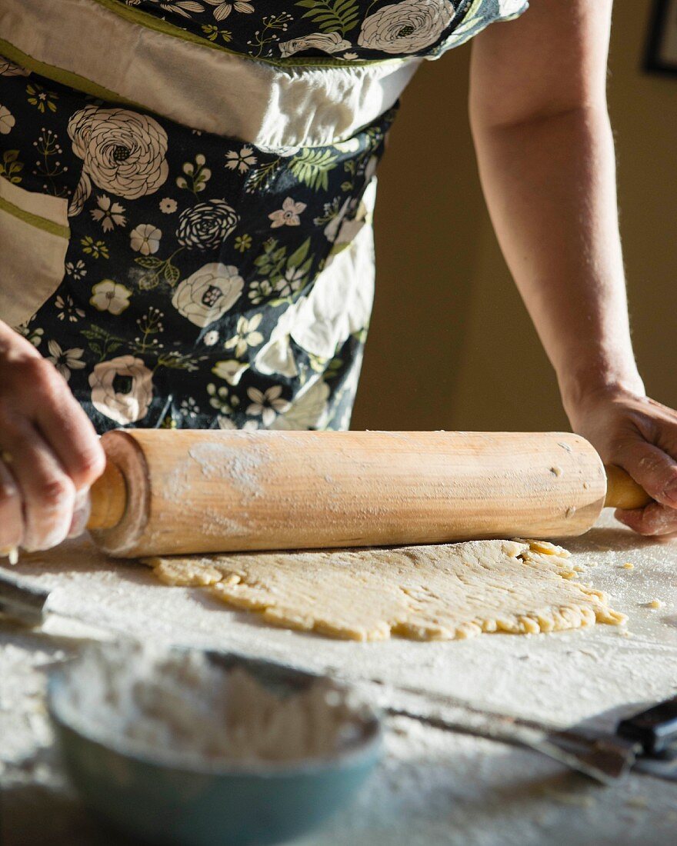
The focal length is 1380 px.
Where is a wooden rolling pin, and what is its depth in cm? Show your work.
Position in the image: (347, 488)
Edges: (93, 497), (635, 484)
Span in pixels = sqrt((635 - 93)**2 + (497 - 484)**2) = 542 px
Real span ~ 29.3 cm
Depth = focal length * real span / span in pixels = 1380 * 29.3 / 542 = 74.6 cm
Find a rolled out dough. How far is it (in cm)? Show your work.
Position in the image: (402, 588)
Edges: (158, 577), (622, 615)
Span in pixels = sqrt((622 - 158)**2 + (615 - 577)**2) = 466 px
Real span ~ 23.6 cm
Depth = focal length * real span / span in pixels = 1380 * 23.6 / 466 = 69.9 cm
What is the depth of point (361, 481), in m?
0.750
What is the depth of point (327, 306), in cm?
99.7
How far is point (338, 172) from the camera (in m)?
0.936
